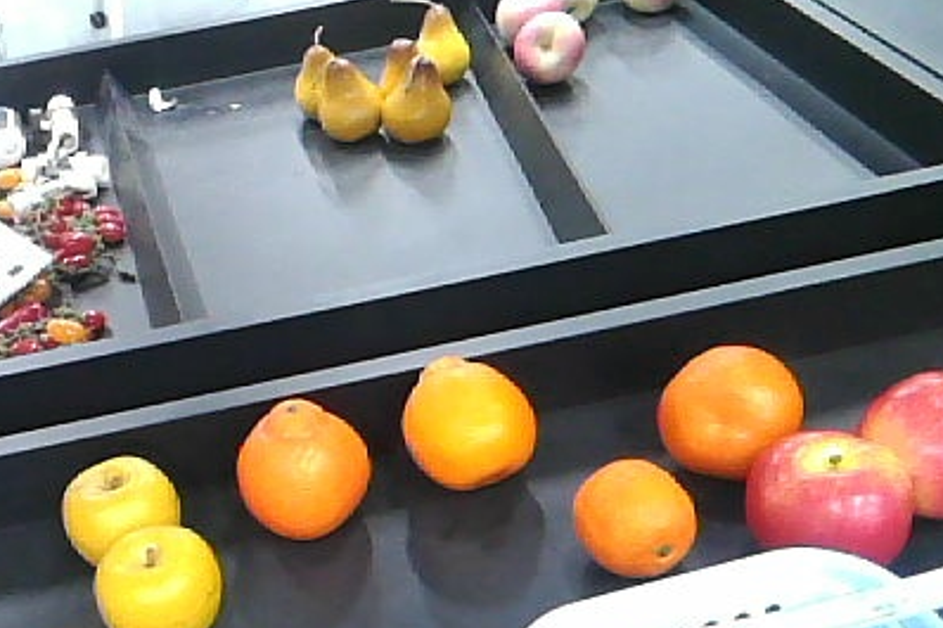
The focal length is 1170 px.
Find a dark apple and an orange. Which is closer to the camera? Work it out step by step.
Dark apple: pixel (820, 486), depth ≈ 69.0 cm
Orange: pixel (467, 423), depth ≈ 78.8 cm
Comparison: 69.0 < 78.8
Answer: dark apple
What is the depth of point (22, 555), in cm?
84.8
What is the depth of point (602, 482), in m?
0.74
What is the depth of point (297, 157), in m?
1.29
